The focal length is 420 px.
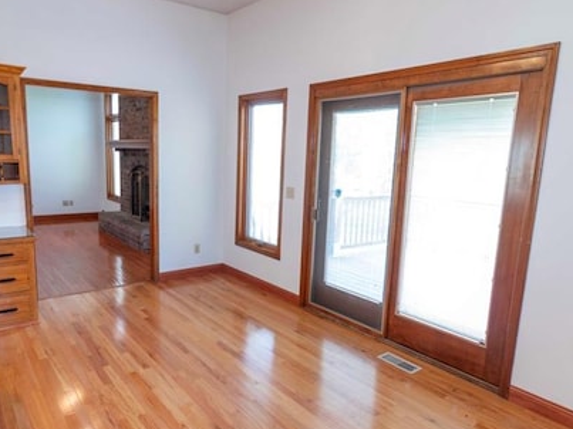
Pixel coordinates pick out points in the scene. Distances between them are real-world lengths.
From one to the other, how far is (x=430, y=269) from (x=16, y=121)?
3.55m

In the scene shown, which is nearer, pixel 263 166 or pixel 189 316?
pixel 189 316

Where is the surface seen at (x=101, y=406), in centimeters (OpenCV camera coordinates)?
(-111, 116, 234)

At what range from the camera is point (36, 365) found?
271cm

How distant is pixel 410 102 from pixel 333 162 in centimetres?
90

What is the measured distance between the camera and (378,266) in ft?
11.9

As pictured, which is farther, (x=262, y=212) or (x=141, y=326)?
(x=262, y=212)

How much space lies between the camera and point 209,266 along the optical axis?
17.0 feet

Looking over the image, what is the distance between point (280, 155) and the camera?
4.44m

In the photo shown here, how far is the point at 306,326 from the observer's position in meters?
3.78

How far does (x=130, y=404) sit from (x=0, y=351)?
131 cm

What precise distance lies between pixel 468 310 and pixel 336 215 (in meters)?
1.38

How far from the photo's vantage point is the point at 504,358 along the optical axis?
2.83m

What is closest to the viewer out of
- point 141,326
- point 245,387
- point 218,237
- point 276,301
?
point 245,387

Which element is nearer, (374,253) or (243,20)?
(374,253)

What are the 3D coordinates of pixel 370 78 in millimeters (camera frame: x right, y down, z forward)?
(646, -1075, 3478)

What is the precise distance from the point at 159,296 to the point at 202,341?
1.18 metres

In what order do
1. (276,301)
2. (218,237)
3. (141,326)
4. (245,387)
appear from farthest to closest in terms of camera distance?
(218,237), (276,301), (141,326), (245,387)

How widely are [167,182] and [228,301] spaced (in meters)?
1.55

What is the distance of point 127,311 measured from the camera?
380 centimetres

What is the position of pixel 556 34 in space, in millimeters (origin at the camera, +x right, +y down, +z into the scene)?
(1471, -988, 2558)

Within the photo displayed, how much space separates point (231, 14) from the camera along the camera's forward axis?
4904 millimetres

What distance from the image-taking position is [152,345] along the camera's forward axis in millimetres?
3170
